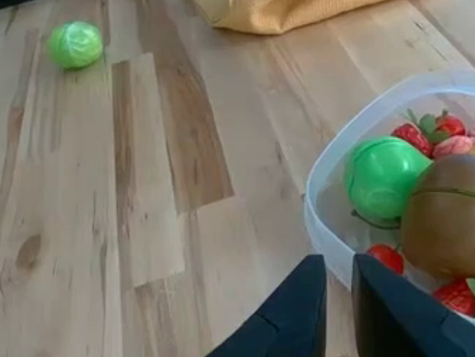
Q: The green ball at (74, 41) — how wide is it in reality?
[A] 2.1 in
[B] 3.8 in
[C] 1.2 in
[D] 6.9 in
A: A
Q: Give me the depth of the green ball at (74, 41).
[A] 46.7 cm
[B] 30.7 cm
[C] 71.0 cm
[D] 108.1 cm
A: A
